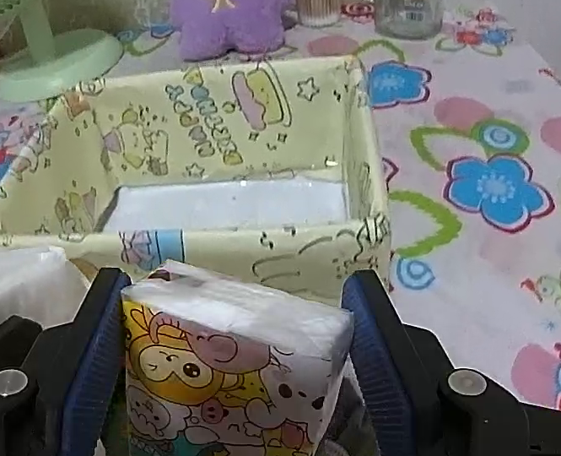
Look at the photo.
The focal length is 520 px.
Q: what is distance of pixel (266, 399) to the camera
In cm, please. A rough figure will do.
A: About 11 cm.
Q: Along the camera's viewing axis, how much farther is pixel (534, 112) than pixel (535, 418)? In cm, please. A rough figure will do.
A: About 33 cm.
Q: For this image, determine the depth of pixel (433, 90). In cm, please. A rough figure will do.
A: About 46 cm.
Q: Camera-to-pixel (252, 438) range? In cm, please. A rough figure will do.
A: About 11 cm.
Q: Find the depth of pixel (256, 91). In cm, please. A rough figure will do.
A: About 32 cm.
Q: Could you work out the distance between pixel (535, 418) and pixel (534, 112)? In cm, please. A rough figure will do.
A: About 40 cm.
